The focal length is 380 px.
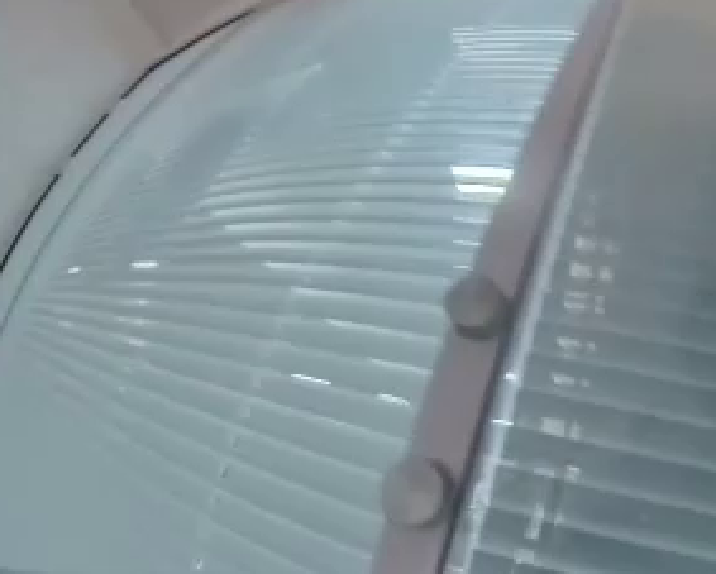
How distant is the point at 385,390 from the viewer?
22.3 cm

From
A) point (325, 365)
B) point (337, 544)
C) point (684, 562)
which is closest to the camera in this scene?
point (684, 562)

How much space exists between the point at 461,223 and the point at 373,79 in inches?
12.27

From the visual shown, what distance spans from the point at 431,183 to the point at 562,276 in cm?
14.0

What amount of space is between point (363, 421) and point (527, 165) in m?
0.204

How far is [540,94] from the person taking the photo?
0.322 metres

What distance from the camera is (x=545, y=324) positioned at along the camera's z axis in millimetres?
202

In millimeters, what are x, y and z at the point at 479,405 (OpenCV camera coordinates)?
(59, 60, 185)

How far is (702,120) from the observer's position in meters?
0.241

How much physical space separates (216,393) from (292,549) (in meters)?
0.142

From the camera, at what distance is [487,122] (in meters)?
0.331

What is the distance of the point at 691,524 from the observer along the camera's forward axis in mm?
105

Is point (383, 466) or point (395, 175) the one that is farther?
point (395, 175)

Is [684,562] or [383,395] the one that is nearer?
[684,562]

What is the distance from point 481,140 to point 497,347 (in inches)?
7.79

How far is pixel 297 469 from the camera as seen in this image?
23.0 centimetres

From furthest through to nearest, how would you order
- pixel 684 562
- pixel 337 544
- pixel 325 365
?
pixel 325 365
pixel 337 544
pixel 684 562

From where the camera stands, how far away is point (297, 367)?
274 millimetres

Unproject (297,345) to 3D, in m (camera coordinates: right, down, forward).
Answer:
(-0.043, 0.039, 0.286)

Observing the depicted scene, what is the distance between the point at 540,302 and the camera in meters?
0.210

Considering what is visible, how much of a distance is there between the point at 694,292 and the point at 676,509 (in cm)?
13.2

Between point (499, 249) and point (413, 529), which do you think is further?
point (499, 249)

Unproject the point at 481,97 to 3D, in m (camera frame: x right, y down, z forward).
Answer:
(0.102, -0.186, 0.363)
